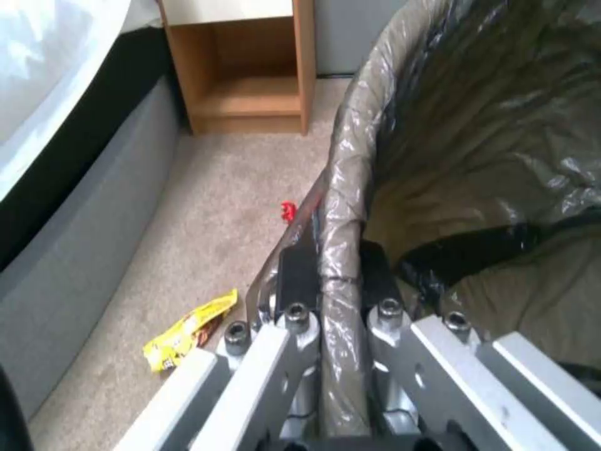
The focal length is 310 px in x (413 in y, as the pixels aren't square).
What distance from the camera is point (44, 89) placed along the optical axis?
1.594ft

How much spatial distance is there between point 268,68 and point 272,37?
3.20 inches

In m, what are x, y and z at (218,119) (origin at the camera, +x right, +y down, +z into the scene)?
(-0.266, -0.272, 1.014)

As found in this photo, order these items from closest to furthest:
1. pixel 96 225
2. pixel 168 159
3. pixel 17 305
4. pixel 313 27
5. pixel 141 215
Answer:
1. pixel 17 305
2. pixel 96 225
3. pixel 141 215
4. pixel 168 159
5. pixel 313 27

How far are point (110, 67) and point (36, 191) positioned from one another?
259mm

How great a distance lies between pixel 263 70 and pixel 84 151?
680 millimetres

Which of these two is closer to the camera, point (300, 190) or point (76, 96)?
point (76, 96)

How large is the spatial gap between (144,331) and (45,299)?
0.172m

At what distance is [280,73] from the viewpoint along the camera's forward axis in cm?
110.0

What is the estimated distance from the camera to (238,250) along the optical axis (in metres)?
0.729

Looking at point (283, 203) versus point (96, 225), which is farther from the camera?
point (283, 203)

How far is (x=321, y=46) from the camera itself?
1.126 m

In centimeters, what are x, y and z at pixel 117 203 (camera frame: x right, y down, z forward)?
(-40.5, -4.4, 68.2)

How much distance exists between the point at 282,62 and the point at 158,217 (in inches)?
24.96

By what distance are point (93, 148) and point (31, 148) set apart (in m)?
0.162

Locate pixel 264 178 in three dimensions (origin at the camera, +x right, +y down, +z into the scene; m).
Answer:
(-0.099, -0.108, 0.871)

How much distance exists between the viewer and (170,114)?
92.6 centimetres

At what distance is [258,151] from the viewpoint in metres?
0.949

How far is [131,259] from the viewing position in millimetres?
732

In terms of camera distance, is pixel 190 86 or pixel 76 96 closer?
pixel 76 96

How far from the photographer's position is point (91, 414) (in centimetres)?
53.8

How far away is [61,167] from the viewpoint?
561mm

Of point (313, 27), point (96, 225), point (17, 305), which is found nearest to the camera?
point (17, 305)
